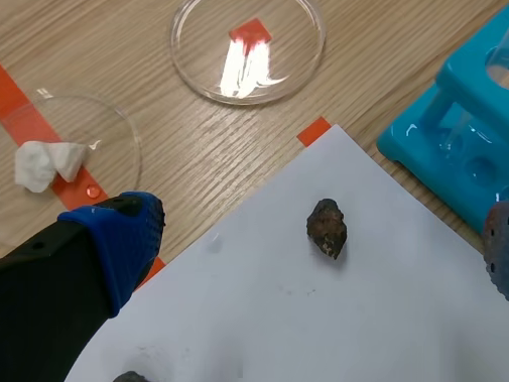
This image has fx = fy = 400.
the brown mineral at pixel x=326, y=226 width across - 1.9 cm
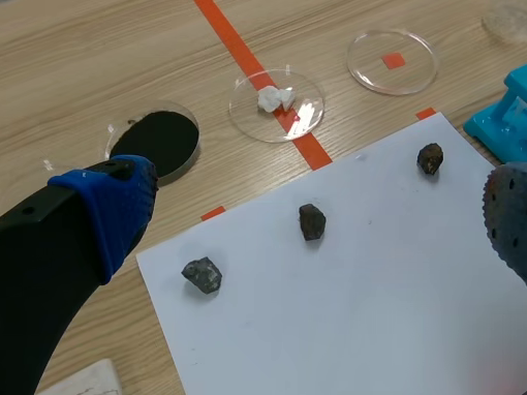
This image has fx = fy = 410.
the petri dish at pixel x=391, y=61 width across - 9.3 cm
